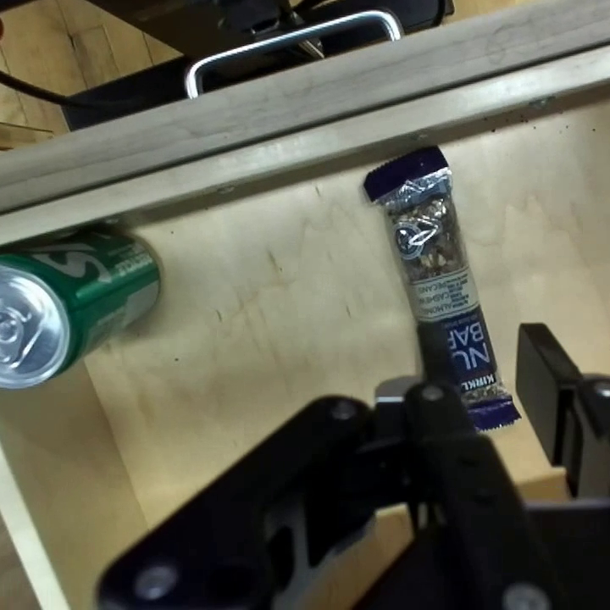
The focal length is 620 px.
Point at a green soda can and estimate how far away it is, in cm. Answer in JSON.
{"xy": [47, 297], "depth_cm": 25.4}
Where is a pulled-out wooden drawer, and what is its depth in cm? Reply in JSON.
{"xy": [608, 145], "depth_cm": 33.4}
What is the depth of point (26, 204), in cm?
25.2
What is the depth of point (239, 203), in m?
0.346
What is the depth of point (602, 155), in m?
0.336
